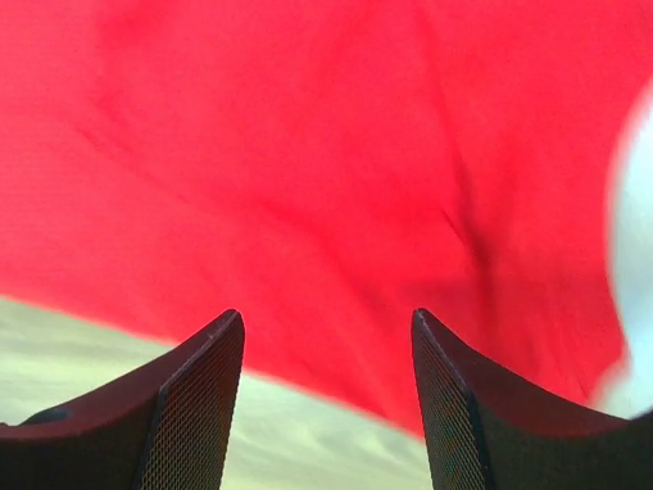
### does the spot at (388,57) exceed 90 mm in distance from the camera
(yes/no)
yes

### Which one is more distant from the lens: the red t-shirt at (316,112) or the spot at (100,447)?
red t-shirt at (316,112)

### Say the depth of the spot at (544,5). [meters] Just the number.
0.185

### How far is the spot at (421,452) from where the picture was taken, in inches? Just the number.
9.2

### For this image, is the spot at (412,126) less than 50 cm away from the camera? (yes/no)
yes

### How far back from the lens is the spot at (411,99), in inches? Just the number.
8.2

